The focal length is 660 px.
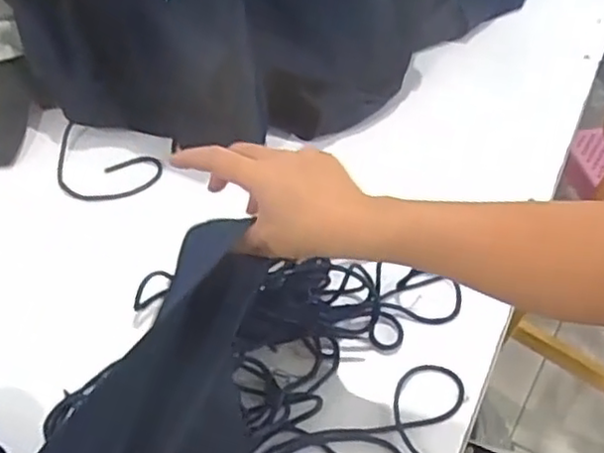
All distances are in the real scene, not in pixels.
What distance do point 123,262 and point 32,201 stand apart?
128 mm

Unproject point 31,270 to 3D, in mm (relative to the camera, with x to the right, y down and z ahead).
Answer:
(-255, 42, 641)

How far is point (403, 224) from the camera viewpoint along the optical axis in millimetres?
443

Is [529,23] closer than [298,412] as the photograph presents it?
No

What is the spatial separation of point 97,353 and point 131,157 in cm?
24.8

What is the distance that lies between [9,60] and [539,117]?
63.8 cm

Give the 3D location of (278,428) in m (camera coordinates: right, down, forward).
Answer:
(-0.017, 0.157, 0.510)

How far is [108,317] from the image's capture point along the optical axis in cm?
60.1

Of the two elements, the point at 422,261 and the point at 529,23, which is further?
the point at 529,23

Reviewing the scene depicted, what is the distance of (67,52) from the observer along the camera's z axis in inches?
28.22

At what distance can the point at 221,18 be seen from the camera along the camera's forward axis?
699 millimetres

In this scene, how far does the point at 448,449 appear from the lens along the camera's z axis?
50.5 centimetres

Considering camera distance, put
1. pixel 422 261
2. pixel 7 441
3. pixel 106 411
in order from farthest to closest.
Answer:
1. pixel 7 441
2. pixel 422 261
3. pixel 106 411

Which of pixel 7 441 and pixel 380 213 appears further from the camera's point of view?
pixel 7 441

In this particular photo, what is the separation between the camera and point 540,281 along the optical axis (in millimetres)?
405

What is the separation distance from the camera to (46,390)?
1.818 ft

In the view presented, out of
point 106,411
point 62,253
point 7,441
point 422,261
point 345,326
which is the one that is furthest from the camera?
point 62,253

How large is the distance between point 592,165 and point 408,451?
115.0 centimetres

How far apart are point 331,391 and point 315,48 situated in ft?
1.295

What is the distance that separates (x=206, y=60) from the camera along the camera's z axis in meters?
0.699

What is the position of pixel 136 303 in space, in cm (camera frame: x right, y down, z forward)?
(-14.7, 7.0, 59.9)

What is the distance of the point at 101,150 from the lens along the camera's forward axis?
743 millimetres

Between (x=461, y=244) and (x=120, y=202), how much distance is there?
0.400 metres
